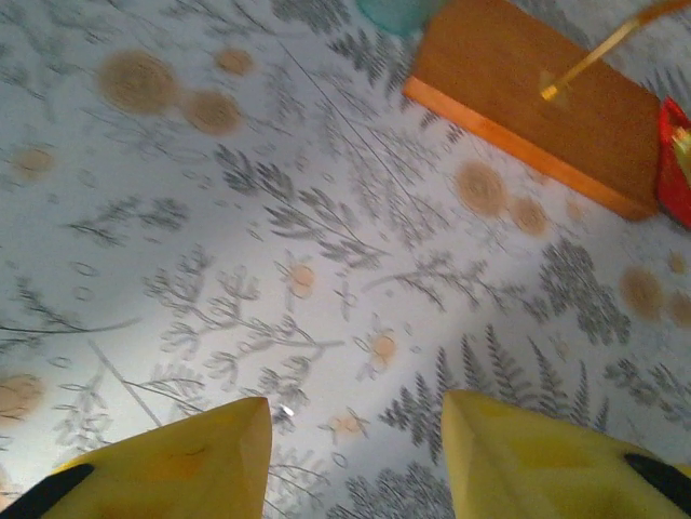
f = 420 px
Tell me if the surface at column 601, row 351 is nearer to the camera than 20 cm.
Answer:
No
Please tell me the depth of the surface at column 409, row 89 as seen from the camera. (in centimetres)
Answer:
27.6
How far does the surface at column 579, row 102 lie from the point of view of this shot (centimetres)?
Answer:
31.6
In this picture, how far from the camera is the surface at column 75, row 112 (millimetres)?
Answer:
209
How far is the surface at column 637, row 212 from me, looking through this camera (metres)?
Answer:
0.312
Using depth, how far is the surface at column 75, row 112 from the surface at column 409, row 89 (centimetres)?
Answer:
19.4
